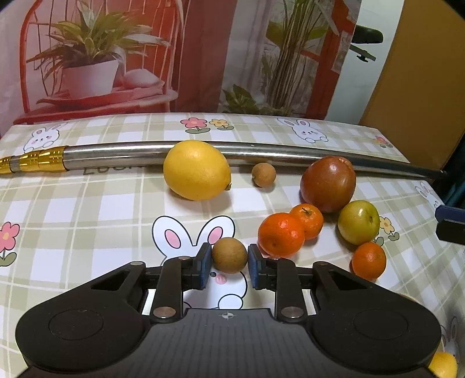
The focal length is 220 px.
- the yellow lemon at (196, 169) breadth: 59mm
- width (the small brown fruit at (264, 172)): 26mm
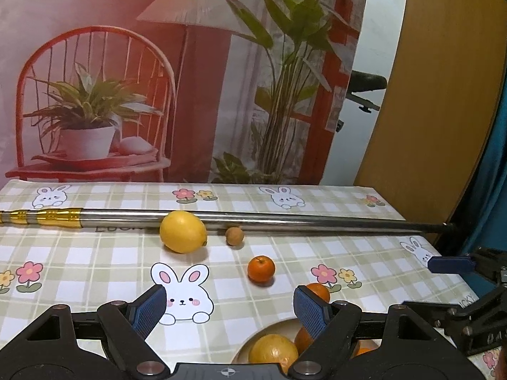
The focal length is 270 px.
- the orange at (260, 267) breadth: 35mm
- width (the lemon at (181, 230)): 56mm
